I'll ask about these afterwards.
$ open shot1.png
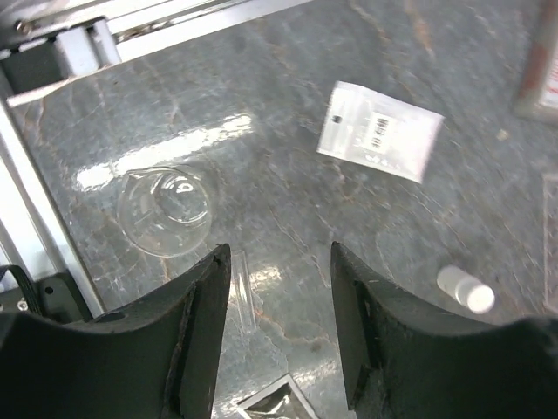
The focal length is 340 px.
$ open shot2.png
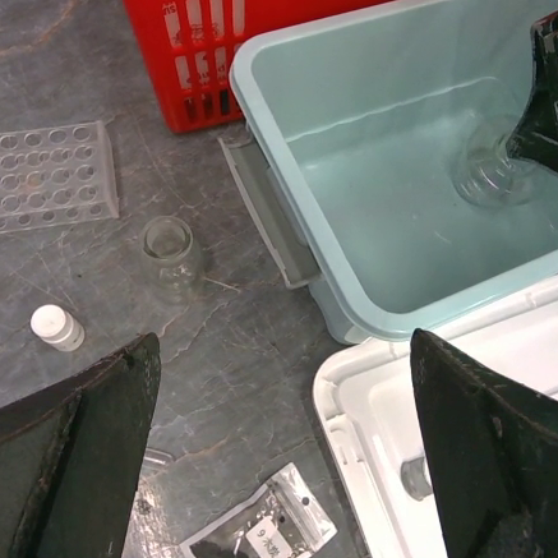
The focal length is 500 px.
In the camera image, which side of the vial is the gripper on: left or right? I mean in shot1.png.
Left
